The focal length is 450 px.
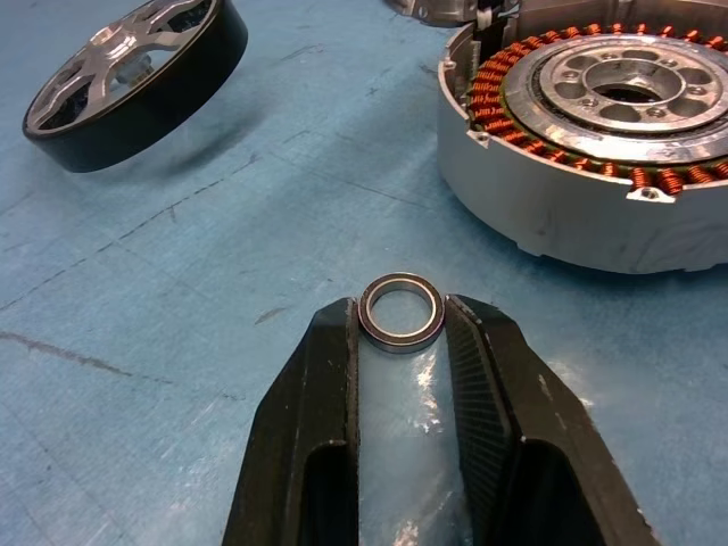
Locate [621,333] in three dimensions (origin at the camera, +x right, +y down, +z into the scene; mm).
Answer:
(57, 12, 100)

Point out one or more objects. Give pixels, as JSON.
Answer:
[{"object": "small metal ring", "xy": [400, 311]}]

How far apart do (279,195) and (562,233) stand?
3.25 inches

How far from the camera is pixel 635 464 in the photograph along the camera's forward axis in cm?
8.3

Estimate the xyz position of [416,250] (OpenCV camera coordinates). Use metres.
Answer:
(0.013, -0.007, 0.120)

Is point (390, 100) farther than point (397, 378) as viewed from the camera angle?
Yes

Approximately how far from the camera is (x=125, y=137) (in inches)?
5.22

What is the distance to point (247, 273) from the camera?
0.393 ft

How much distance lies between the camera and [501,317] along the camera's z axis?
8.9 centimetres

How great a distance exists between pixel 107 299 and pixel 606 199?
0.123 metres

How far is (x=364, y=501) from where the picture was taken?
0.272 ft

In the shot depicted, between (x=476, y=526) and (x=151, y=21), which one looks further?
(x=151, y=21)

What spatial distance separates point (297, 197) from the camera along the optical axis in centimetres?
13.7

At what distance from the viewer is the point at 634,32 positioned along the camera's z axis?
0.133m

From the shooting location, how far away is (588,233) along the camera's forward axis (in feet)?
0.307

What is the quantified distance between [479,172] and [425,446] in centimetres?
6.1

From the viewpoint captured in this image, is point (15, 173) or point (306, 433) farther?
point (15, 173)

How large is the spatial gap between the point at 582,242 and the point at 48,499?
122 millimetres
